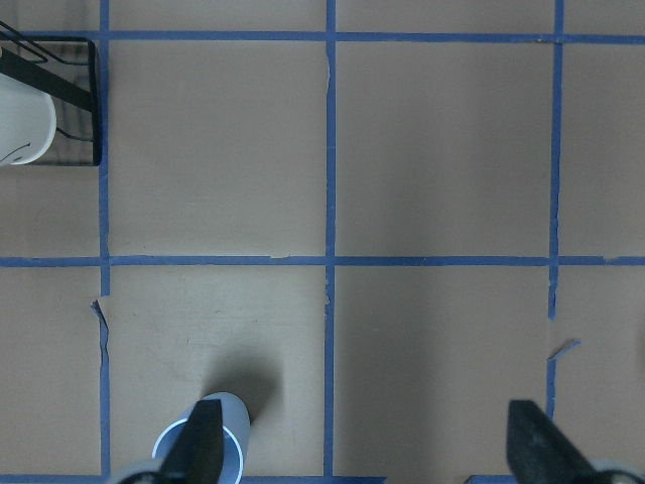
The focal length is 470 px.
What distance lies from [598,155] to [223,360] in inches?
18.21

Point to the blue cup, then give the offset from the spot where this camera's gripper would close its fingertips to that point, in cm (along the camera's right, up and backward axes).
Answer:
(233, 416), offset (-10.3, -11.2, -29.2)

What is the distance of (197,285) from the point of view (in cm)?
50.3

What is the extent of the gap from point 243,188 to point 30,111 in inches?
7.99

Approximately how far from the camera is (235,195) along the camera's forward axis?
1.642ft

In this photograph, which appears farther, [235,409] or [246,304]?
[246,304]

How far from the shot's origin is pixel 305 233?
50.2cm

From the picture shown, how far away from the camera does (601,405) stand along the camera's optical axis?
0.51 m

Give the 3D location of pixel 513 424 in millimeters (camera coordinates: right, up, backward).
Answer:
(57, -55, -141)

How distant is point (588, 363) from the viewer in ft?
1.67

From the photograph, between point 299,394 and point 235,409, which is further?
point 299,394

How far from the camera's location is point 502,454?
1.676 feet

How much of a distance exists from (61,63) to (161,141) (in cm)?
12.9

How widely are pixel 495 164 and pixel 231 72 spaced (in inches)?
11.81

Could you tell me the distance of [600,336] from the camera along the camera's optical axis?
1.668 feet

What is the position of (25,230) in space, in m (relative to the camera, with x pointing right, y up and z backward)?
(-0.323, 0.012, -0.498)

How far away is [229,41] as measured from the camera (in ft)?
1.63
